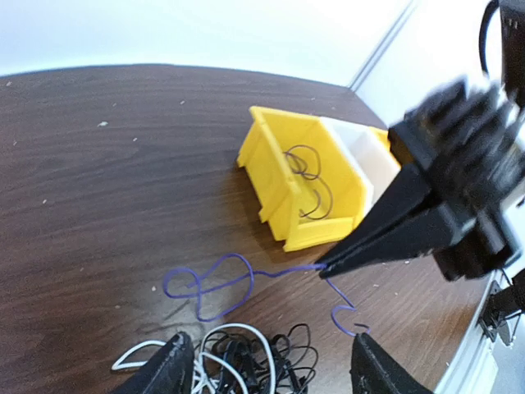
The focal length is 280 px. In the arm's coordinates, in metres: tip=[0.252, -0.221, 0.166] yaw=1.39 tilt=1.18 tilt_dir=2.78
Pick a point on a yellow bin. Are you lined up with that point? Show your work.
Yellow bin: pixel (285, 194)
Going straight down, the gripper lands at: (202, 375)
Offset right in the picture ~ 0.055 m
Offset up in the picture ~ 0.179 m
Picture right, in the arm's axes = (cos(yaw), sin(yaw)) = (cos(1.39), sin(1.39)) = (0.180, 0.984)
Picture up, in the arm's axes = (-sin(yaw), cos(yaw)) = (-0.984, 0.180)
Move = offset right * picture right + offset up * picture up = 0.055 * (0.180, 0.984) + 0.179 * (-0.984, 0.180) = (-0.166, 0.086) m
Goal = tip + move = (0.252, -0.221) + (-0.166, 0.086) = (0.086, -0.135) m
Distance to move = sqrt((-0.166)**2 + 0.086**2) = 0.187 m
Lined up (within 0.02 m)? 0.187 >= 0.02, so no
